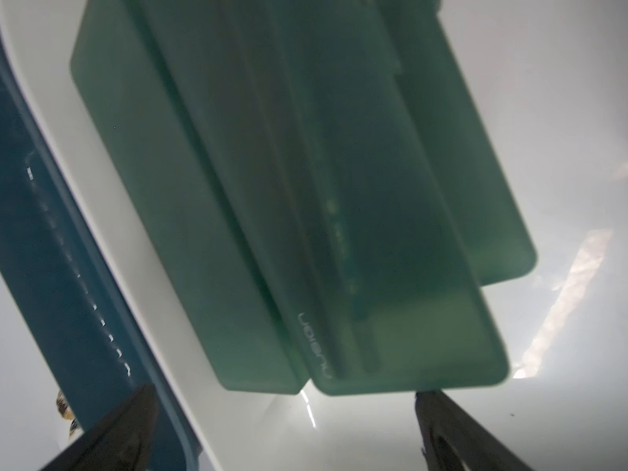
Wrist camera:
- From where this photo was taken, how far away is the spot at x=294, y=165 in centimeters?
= 8.9
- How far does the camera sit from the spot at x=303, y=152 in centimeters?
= 8.6
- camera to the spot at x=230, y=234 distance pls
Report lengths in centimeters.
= 11.1
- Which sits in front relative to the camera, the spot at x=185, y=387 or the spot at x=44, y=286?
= spot at x=185, y=387
